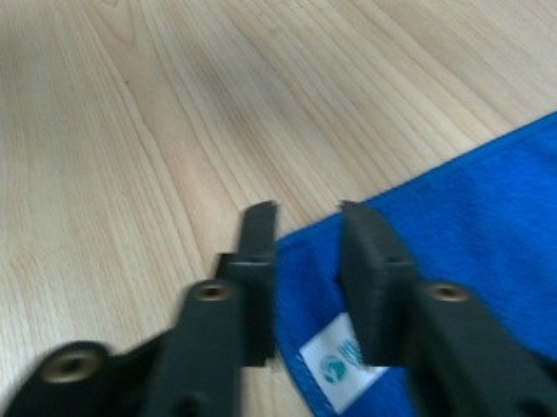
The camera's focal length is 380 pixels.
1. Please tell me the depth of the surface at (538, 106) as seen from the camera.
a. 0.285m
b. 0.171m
b.
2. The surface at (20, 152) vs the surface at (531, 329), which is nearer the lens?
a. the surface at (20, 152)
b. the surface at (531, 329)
b.
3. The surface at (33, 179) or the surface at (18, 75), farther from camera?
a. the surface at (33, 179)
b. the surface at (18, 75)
b.
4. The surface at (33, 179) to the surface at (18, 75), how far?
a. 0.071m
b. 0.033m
a.
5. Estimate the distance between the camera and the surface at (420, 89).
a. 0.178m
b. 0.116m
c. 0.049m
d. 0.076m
a.
